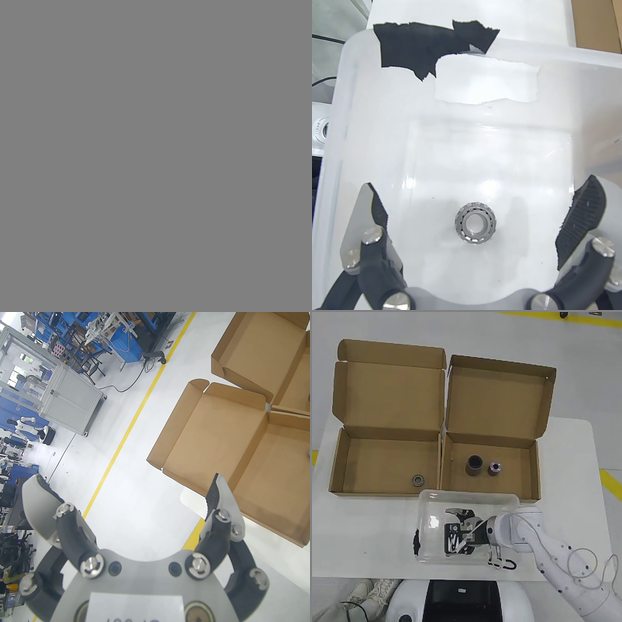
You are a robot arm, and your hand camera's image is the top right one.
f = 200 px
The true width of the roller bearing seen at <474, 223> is 4cm.
